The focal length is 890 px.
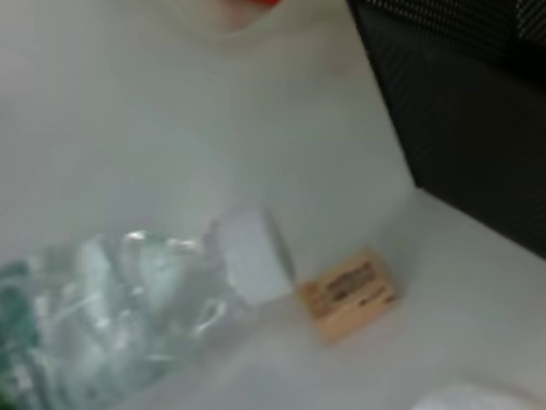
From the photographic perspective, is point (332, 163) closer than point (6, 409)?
No

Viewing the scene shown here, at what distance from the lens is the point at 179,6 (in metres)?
0.435

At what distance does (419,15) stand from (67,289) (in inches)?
5.83

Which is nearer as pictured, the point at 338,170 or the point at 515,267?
the point at 515,267

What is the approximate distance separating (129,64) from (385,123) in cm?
13.2

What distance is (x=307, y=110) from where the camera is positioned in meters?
0.381

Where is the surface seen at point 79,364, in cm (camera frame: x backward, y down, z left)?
(-30.1, 5.3, 6.4)

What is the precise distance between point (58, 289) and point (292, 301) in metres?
0.085

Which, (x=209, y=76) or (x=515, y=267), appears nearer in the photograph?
(x=515, y=267)

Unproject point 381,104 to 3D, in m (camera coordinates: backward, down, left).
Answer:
(-0.370, -0.041, -0.045)

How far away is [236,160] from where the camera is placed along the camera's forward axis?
1.244ft

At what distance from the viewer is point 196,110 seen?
0.400 m

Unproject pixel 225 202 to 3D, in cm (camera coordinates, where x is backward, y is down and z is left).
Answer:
(-37.0, -0.1, 1.9)

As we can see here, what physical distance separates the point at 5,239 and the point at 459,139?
21.4cm

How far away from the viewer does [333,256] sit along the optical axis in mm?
341

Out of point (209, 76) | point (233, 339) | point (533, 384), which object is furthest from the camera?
point (209, 76)

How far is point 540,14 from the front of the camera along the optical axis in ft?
1.075

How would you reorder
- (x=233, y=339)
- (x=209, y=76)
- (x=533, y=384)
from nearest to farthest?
1. (x=533, y=384)
2. (x=233, y=339)
3. (x=209, y=76)

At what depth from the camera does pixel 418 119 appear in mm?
286

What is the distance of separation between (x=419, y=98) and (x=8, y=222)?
0.209 meters

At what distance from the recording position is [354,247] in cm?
34.0

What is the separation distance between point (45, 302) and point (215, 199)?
0.298 ft

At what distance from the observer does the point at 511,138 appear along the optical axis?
25.1 cm
